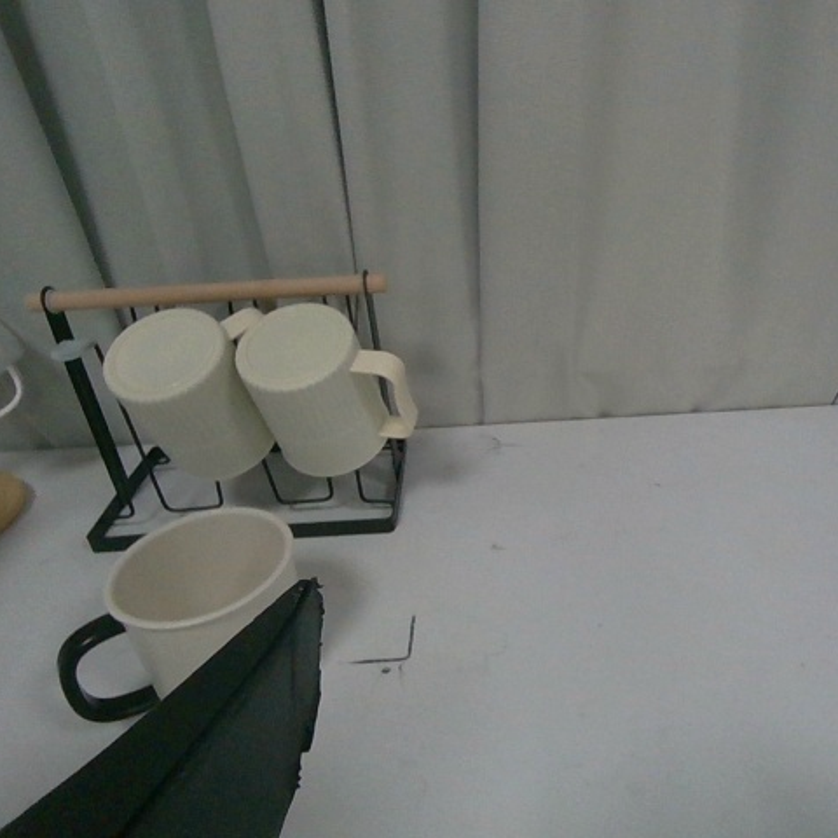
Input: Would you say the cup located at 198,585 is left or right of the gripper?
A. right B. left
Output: B
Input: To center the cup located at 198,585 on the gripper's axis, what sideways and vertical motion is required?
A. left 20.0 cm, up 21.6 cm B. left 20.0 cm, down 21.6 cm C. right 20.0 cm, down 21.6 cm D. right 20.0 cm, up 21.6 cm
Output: B
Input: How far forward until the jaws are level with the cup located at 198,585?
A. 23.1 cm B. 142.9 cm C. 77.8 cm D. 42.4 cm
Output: A
